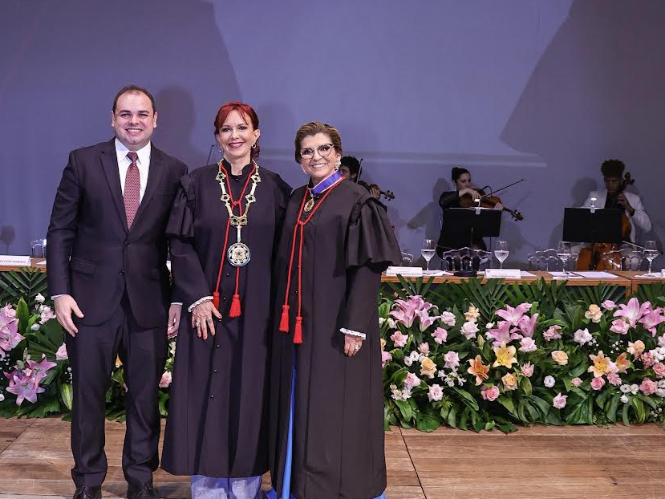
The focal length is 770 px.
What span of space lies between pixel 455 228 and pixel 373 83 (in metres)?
2.69

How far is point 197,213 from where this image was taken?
282 cm

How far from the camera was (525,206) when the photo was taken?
7.63 metres

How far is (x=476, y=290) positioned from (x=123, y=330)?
6.80ft

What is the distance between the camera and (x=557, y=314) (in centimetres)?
414

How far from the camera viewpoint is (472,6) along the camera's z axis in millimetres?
7367

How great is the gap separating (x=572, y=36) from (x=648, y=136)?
4.16 ft

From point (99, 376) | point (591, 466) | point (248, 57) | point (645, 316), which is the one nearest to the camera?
point (99, 376)

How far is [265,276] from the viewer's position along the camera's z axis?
2821 mm

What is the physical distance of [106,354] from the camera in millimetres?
2788

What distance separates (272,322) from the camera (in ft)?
9.38

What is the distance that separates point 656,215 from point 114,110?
21.2 feet

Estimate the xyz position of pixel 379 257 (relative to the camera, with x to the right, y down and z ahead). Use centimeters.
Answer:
(16, 3, 266)

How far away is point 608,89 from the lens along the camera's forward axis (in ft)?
24.9

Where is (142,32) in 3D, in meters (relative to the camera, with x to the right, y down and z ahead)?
(-1.82, -2.07, 7.36)

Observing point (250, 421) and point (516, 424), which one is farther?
point (516, 424)

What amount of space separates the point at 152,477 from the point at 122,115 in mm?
1444

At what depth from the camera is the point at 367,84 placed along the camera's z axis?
24.4 ft

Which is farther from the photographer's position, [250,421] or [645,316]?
[645,316]

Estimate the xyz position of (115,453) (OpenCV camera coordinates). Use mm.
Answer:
(-992, 932, 3499)

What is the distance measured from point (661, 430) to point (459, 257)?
1.66 metres

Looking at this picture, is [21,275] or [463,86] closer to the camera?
[21,275]

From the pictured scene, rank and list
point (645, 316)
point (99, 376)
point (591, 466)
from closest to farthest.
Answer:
point (99, 376) < point (591, 466) < point (645, 316)
